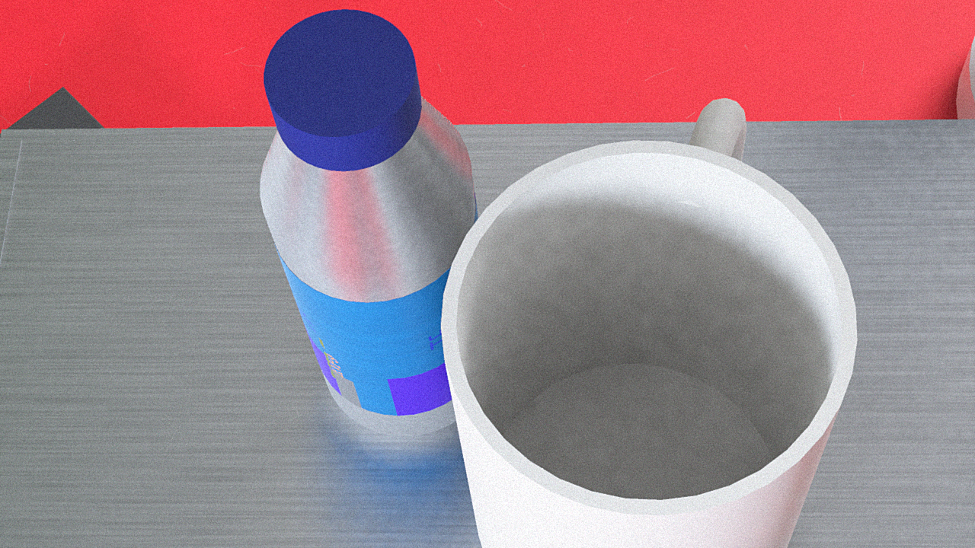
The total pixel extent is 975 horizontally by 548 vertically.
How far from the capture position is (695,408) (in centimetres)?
42.1

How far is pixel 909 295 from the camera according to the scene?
0.44 m

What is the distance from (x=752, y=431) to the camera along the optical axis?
1.369ft

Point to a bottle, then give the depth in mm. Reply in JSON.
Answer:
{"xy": [366, 214], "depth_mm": 330}

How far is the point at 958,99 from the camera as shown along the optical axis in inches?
28.01

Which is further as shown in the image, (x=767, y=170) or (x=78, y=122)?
(x=78, y=122)

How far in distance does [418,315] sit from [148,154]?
0.14 m

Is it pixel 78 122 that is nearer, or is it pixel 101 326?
pixel 101 326

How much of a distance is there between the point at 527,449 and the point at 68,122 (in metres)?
0.34

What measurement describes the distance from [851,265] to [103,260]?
21.0 cm

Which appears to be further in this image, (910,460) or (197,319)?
(197,319)

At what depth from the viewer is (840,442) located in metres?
0.42

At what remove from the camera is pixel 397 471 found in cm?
42.2

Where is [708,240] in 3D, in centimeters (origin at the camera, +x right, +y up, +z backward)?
(4.9, 0.7, -35.8)

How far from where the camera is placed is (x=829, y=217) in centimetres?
44.9

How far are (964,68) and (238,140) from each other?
37.2cm

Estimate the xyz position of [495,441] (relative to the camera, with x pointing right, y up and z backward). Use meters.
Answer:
(0.002, -0.032, -0.304)

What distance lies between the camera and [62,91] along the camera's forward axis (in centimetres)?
68.8
